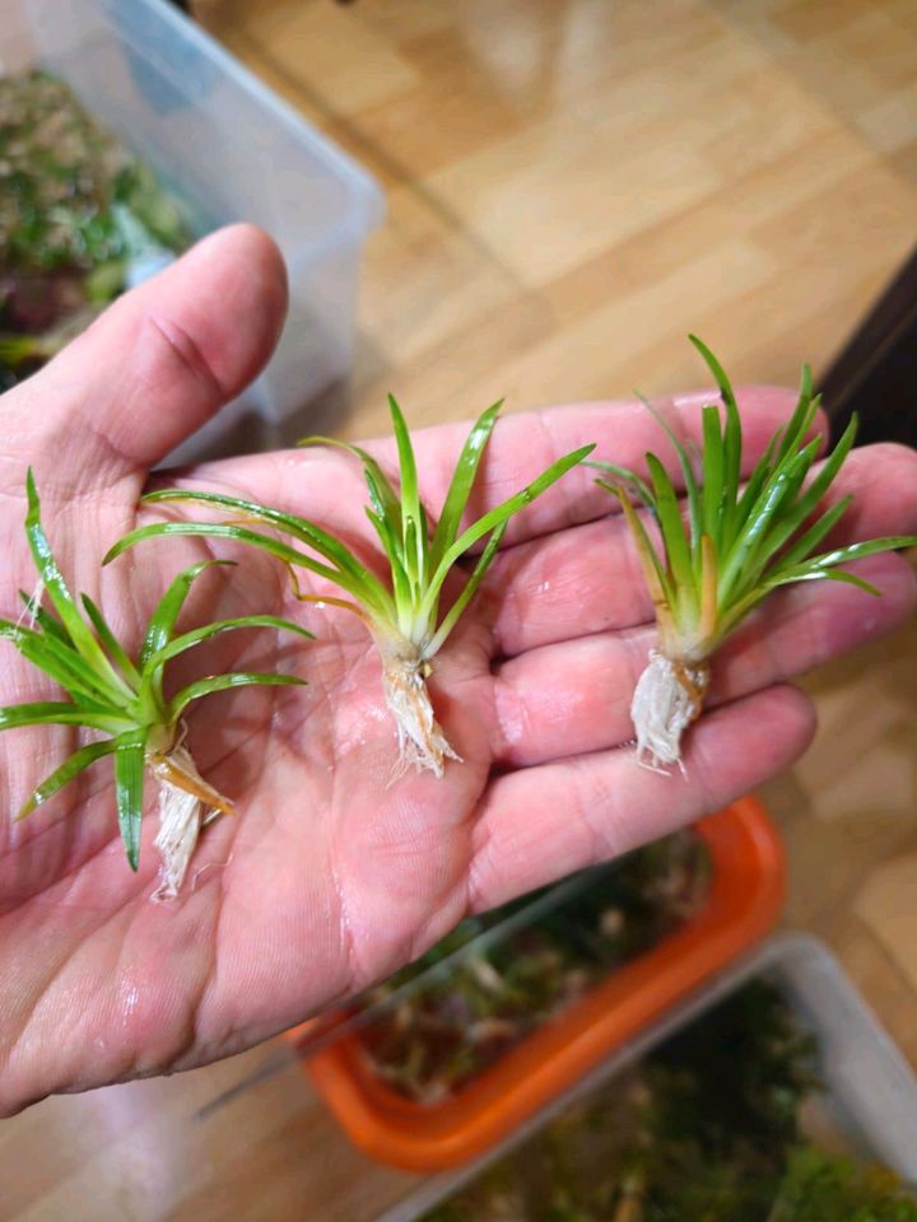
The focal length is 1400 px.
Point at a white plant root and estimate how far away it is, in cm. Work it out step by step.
Pixel: (181, 815)
Edges: (172, 899), (185, 749)
Size in the image = √((185 - 172)² + (899 - 749)²) = 151 px
Real size ≈ 2.5 cm
Depth = focal length · real size / size in the image = 1400 · 2.5 / 151 = 23.2 cm
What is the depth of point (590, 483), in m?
0.269
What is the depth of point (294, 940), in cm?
23.3
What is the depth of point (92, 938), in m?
0.228
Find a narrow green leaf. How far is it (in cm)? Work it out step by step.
Pixel: (270, 545)
Edges: (125, 535), (390, 596)
Size in the image = √((390 - 125)² + (596 - 535)²) = 272 px
Real size ≈ 4.6 cm
Depth = focal length · real size / size in the image = 1400 · 4.6 / 272 = 23.7 cm
